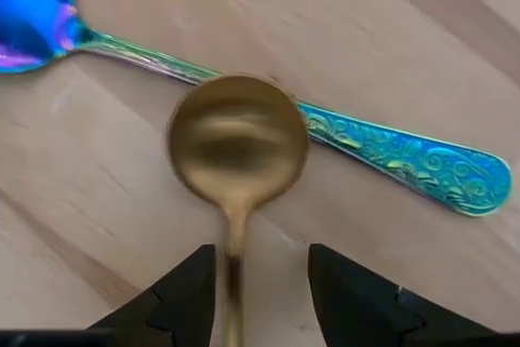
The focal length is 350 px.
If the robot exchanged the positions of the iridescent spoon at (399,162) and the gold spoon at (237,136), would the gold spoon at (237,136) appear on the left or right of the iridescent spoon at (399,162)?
right
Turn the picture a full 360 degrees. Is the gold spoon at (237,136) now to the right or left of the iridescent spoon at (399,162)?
left
